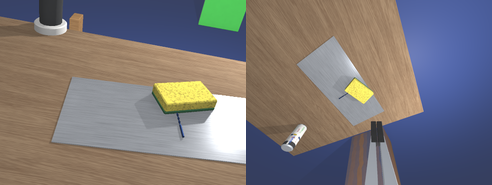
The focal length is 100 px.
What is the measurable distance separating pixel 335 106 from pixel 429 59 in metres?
1.206

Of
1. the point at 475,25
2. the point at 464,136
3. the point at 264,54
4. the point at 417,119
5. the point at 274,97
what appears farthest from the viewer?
the point at 464,136

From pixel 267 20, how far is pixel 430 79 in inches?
58.84

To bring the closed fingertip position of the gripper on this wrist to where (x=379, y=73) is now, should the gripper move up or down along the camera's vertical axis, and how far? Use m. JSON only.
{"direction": "up", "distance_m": 0.135}

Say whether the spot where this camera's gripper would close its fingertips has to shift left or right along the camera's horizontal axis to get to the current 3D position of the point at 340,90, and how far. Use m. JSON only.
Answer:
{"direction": "left", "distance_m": 0.149}

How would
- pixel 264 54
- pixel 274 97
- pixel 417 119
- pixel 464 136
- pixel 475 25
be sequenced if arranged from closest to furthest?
pixel 264 54 < pixel 274 97 < pixel 475 25 < pixel 417 119 < pixel 464 136

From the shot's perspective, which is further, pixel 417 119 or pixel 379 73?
pixel 417 119

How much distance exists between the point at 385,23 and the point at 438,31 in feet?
3.419

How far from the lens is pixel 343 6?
349mm

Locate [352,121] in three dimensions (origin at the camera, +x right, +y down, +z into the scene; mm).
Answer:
(-95, 167, 582)

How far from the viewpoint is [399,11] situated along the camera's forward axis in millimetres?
990

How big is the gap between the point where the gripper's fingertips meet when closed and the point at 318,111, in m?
0.478

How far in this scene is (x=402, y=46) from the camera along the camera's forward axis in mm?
409

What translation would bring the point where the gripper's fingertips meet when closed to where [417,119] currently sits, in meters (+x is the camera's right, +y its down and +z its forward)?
(0.757, 0.375, 1.454)

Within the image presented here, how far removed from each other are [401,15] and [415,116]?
1325 millimetres

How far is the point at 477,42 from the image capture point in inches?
44.39

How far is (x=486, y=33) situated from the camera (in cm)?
109.0

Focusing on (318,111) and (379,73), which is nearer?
(379,73)

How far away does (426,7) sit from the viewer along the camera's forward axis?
38.64 inches

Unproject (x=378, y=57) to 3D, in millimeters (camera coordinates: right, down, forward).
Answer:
(41, -145, 427)

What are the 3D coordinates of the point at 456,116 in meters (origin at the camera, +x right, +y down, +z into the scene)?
(1.373, 0.377, 1.604)

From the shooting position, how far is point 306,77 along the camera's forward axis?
46.0 centimetres

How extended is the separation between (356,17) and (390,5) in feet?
0.410

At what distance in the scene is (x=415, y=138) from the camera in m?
1.823

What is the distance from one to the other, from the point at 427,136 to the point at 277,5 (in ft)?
7.338

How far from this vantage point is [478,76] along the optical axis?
51.59 inches
